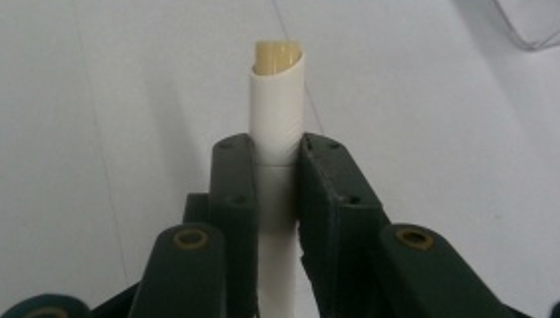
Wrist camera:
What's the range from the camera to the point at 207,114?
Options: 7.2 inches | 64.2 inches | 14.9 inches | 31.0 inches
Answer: 7.2 inches
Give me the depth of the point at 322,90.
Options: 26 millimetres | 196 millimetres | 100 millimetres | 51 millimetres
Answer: 196 millimetres
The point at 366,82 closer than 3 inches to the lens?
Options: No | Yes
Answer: No
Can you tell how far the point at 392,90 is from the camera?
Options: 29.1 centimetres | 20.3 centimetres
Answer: 20.3 centimetres
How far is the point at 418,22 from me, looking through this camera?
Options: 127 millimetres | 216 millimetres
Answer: 216 millimetres
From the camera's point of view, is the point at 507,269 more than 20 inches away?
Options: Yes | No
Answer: No
